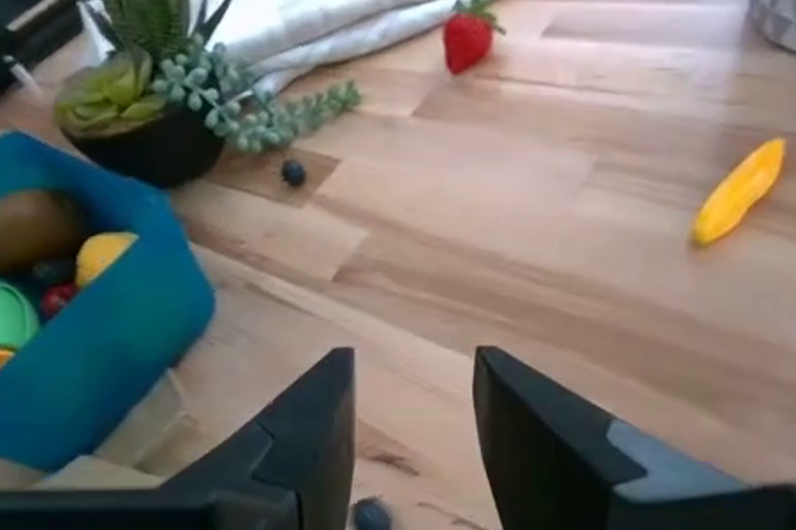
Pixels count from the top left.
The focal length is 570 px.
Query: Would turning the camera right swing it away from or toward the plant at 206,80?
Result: away from
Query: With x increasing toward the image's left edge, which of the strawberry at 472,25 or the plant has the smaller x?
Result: the strawberry
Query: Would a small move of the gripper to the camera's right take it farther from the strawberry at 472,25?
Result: no
